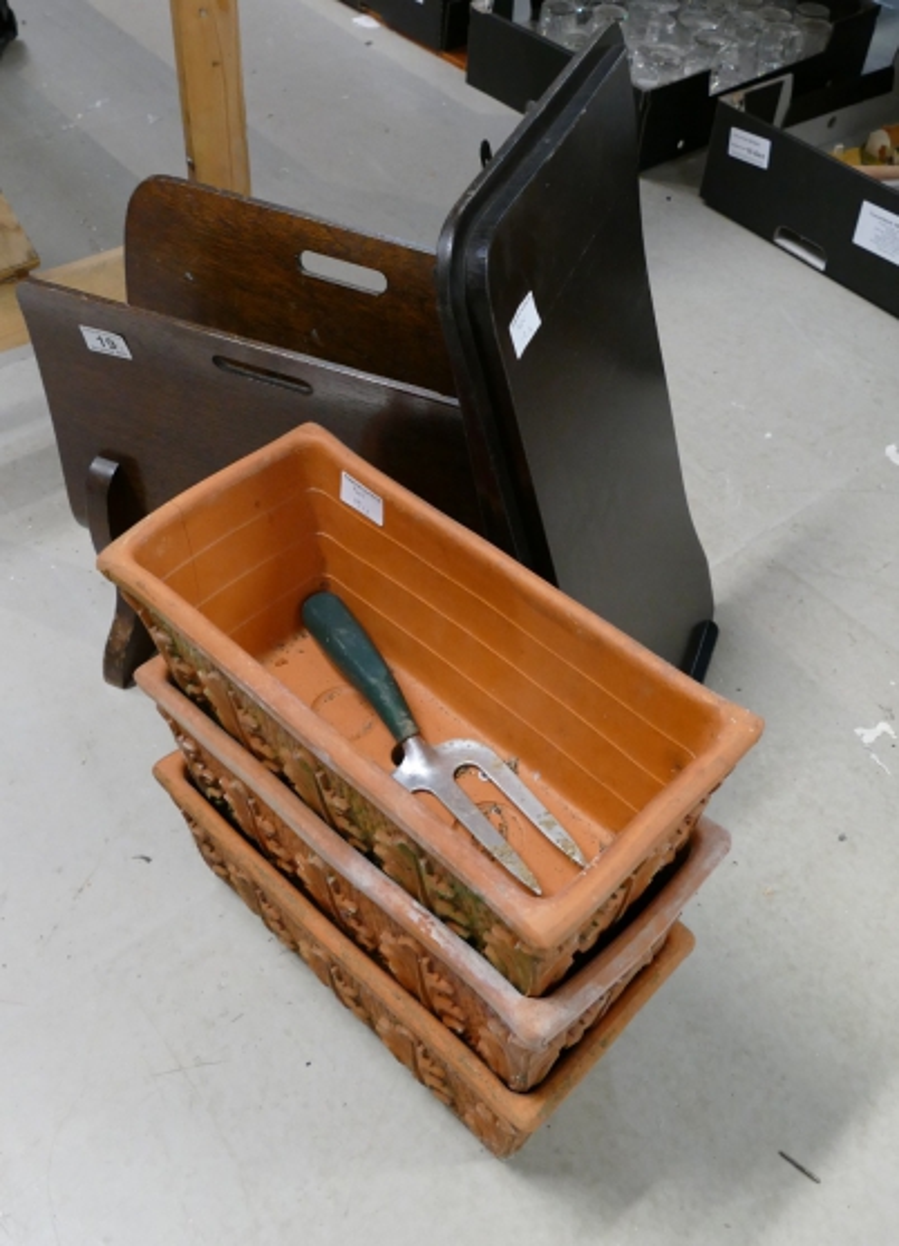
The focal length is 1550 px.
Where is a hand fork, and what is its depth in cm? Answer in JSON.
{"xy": [423, 754], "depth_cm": 116.6}
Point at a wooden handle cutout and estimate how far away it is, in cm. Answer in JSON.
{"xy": [262, 374], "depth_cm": 125.2}
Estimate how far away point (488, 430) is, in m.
1.07
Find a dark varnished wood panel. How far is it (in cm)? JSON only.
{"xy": [222, 406], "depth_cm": 127.5}
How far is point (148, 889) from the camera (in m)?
1.35
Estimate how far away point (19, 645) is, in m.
1.52
